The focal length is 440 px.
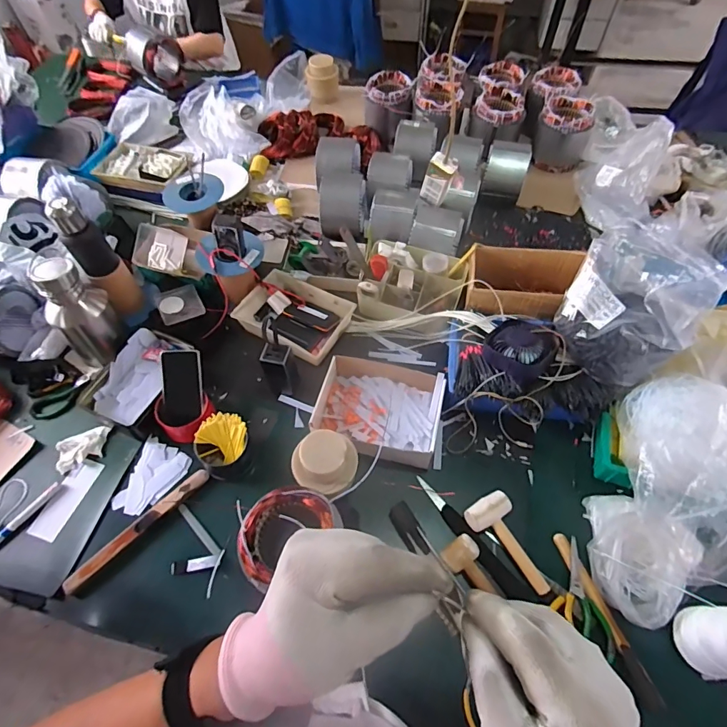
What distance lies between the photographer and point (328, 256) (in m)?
1.107

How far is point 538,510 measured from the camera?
32.20 inches

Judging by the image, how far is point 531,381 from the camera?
82.2 cm

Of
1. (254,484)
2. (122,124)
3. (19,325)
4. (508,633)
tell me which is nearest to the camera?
(508,633)

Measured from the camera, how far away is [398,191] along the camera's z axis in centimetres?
116.2

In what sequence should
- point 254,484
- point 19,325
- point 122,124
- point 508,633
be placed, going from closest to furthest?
point 508,633
point 254,484
point 19,325
point 122,124

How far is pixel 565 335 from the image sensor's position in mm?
823

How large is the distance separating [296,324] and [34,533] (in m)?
0.648

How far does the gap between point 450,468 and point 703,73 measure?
2058 mm

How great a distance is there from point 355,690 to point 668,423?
630mm

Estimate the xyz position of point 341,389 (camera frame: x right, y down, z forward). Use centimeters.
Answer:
(-4.9, 5.6, 94.7)

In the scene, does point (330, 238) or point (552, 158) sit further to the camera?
point (552, 158)

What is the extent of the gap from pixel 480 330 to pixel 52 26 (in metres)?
2.399

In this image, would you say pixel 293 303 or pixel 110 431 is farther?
pixel 293 303

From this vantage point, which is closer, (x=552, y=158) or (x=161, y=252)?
(x=161, y=252)

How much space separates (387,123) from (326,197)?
48.9 centimetres

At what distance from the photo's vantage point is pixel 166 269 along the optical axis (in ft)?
3.452

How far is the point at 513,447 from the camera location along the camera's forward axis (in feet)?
2.923

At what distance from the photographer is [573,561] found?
74.8 centimetres

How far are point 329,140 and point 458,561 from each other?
1.082 meters

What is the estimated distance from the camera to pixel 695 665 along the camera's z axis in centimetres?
68.9

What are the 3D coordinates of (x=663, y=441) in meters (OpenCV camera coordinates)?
(0.485, 0.126, 0.706)

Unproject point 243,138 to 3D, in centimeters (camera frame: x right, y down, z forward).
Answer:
(-37.6, -70.1, 136.5)
